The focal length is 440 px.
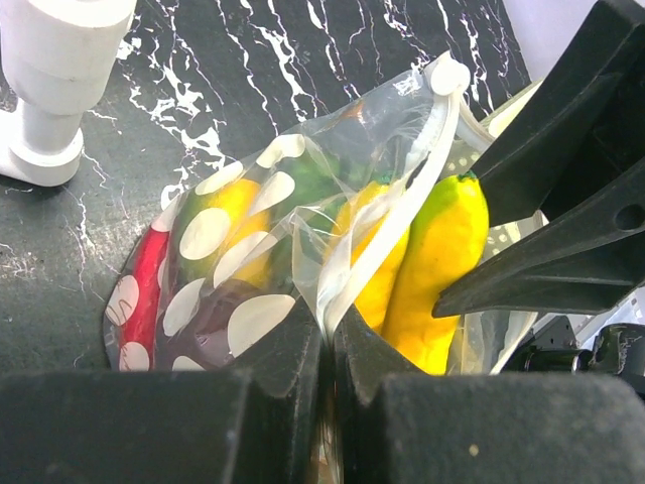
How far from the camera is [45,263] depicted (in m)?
0.256

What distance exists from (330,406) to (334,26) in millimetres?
396

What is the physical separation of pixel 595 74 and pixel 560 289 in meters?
0.087

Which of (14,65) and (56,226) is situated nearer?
(14,65)

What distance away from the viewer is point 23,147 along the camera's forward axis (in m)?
0.214

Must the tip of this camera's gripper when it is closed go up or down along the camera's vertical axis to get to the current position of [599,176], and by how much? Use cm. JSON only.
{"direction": "up", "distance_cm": 4.7}

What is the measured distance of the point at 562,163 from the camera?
0.623 ft

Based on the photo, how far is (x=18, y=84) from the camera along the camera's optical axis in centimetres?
15.4

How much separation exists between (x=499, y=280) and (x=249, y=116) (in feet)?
0.812

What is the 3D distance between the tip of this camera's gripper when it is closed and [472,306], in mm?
67

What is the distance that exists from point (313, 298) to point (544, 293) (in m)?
0.121

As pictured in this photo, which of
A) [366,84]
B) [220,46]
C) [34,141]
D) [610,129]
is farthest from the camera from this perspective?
[366,84]

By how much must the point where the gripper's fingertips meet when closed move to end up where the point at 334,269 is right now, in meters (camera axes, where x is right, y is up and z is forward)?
(0.001, 0.012, -0.038)

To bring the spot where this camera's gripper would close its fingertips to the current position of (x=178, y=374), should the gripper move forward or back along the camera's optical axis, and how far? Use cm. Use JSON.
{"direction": "back", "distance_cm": 11.5}

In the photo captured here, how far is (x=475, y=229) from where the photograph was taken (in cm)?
16.5

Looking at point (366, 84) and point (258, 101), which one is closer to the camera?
point (258, 101)

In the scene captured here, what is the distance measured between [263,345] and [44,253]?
0.727 ft

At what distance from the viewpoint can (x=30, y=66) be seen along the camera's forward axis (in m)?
0.142

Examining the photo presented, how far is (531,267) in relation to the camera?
0.165m

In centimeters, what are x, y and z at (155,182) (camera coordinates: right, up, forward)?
(-11.3, 4.1, 29.8)

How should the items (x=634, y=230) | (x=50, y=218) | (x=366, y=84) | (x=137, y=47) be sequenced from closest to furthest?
(x=634, y=230)
(x=50, y=218)
(x=137, y=47)
(x=366, y=84)

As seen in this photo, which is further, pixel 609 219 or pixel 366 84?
pixel 366 84

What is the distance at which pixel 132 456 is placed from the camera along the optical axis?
1.18 inches

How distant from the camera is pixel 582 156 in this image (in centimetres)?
18.5

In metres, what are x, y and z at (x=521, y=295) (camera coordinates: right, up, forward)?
(0.084, -0.023, 0.181)

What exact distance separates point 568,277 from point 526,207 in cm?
5.0

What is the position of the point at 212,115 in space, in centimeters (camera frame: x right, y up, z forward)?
(-8.3, 9.5, 33.0)
